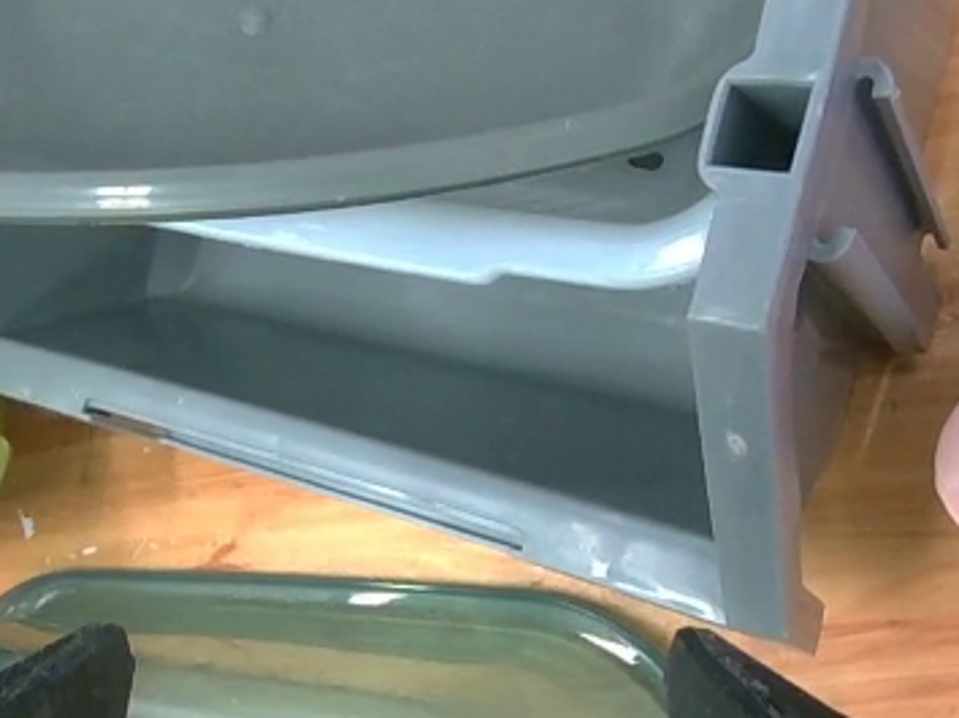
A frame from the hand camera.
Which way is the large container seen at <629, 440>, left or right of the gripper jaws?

Right

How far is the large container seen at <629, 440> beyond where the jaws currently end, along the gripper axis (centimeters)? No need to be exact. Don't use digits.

Thirteen centimetres

